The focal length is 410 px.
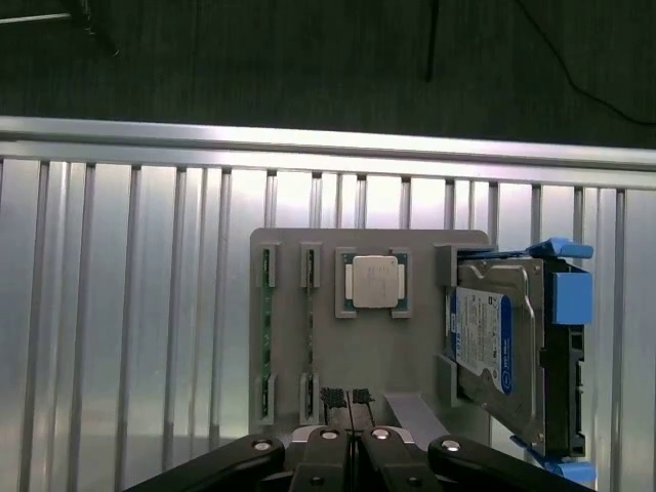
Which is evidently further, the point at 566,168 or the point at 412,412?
the point at 566,168

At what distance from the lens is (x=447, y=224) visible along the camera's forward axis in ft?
1.192

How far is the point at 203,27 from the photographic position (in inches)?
47.69

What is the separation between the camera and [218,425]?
34.7cm

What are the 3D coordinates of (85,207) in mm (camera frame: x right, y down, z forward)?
(-212, -38, 351)

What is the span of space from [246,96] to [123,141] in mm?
924

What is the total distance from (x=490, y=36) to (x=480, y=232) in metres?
1.179

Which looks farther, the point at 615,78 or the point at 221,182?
the point at 615,78

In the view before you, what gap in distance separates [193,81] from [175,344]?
1067 millimetres

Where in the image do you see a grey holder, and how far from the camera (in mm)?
(338, 347), 346 mm

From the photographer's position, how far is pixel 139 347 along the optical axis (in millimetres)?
347

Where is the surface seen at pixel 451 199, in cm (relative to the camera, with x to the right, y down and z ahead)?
(11.3, -4.7, 36.5)

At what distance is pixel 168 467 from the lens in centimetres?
34.5

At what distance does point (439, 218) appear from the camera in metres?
0.360

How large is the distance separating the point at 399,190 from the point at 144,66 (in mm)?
1149

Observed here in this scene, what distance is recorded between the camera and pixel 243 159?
35.7 centimetres

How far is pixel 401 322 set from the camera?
0.349 metres

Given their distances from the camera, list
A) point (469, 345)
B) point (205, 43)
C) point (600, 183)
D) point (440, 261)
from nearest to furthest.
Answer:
1. point (469, 345)
2. point (440, 261)
3. point (600, 183)
4. point (205, 43)
